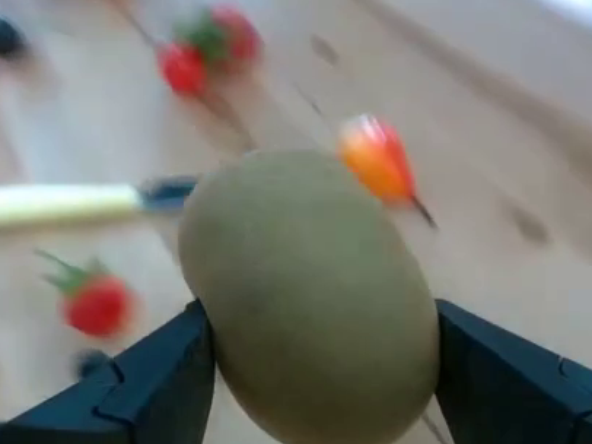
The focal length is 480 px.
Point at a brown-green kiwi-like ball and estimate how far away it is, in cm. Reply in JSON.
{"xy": [306, 279], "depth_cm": 8.5}
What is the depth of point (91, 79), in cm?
28.5
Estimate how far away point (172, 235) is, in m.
0.22
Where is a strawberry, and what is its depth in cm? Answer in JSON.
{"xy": [95, 292], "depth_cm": 19.4}
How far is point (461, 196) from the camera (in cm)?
20.3
